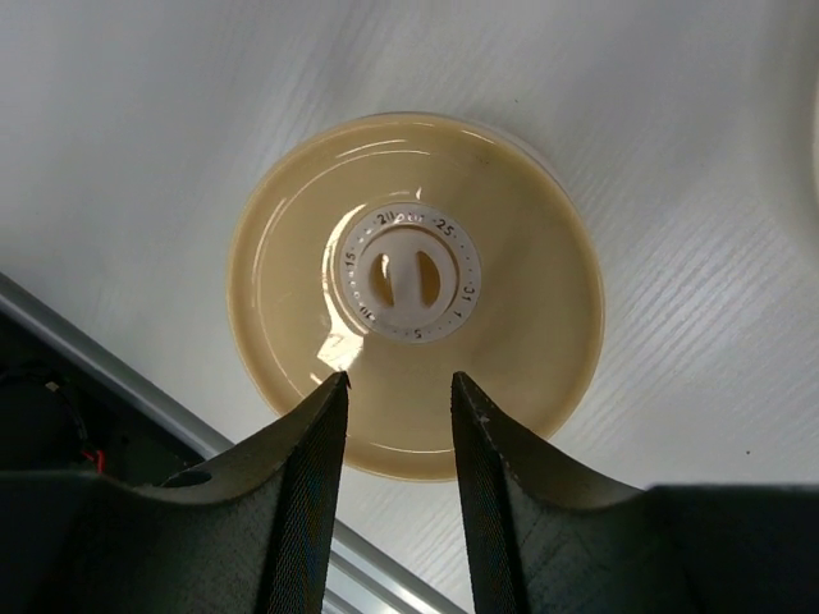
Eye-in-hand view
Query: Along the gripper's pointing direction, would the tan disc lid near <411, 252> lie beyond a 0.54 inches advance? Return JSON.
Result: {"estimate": true}
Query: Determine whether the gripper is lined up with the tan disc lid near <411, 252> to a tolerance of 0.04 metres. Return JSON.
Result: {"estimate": true}
